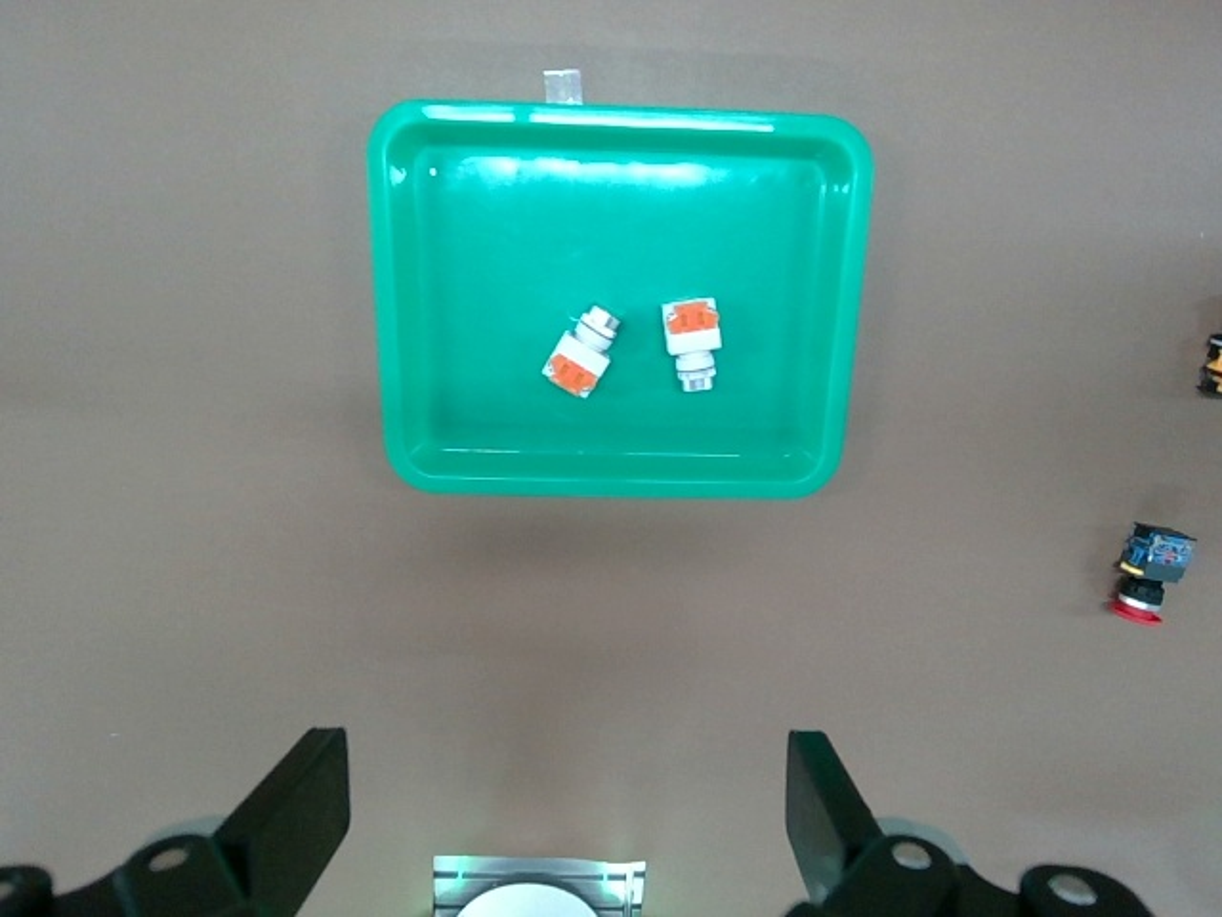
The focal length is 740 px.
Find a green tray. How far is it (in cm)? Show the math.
Location: (440, 287)
Endpoints: (373, 280), (862, 287)
Apparent size = √((862 − 373)² + (287 − 280)²) = 489 px
Real size ≈ 33.3 cm
Depth = focal length × real size / apparent size = 740 × 33.3 / 489 = 50.4 cm
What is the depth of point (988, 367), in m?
0.557
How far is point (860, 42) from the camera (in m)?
0.490
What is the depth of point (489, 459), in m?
0.556
